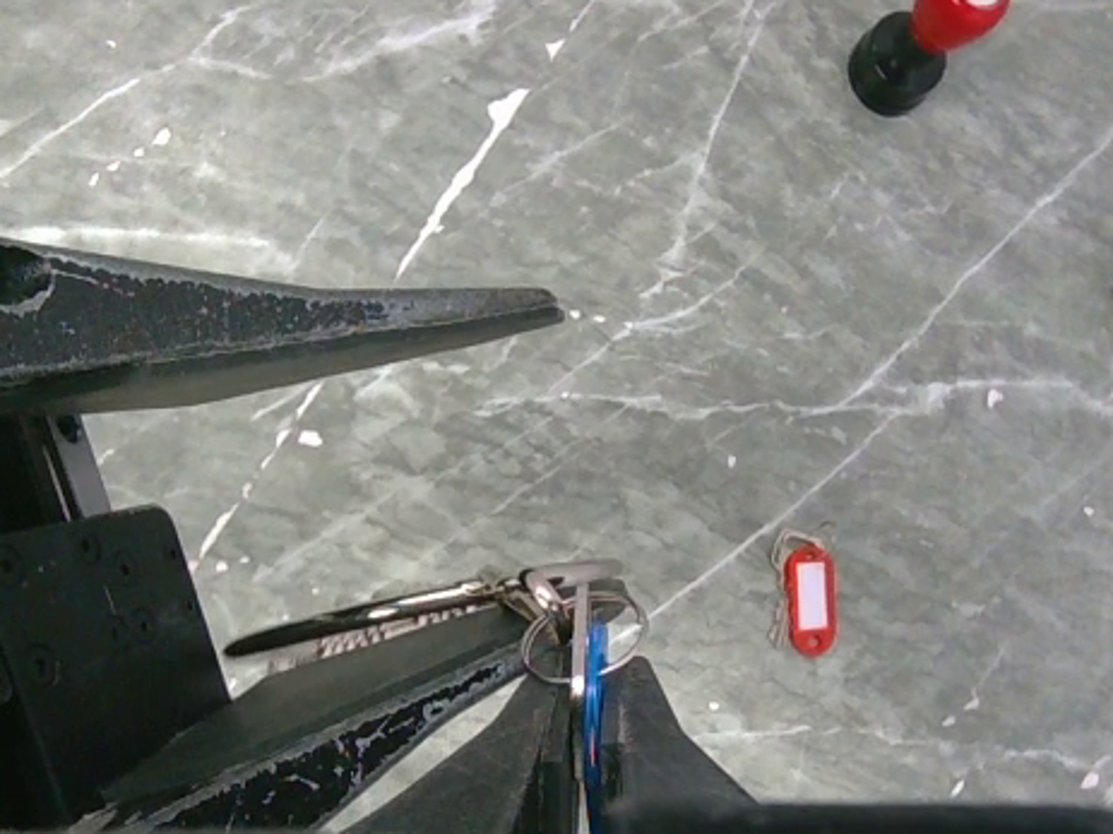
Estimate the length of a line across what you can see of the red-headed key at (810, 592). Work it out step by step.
Physical size ≈ 4.9 cm
Opposite edges: (810, 546), (810, 654)
Apparent size = 654 - 546 = 108 px
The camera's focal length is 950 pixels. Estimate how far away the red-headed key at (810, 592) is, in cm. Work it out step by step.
Depth = focal length * physical size / apparent size = 950 * 4.9 / 108 = 43.1 cm
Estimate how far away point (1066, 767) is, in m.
0.46
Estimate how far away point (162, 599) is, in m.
0.17
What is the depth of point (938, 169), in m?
0.46
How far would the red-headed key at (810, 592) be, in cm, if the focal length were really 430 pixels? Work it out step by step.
Depth = focal length * physical size / apparent size = 430 * 4.9 / 108 = 19.5 cm
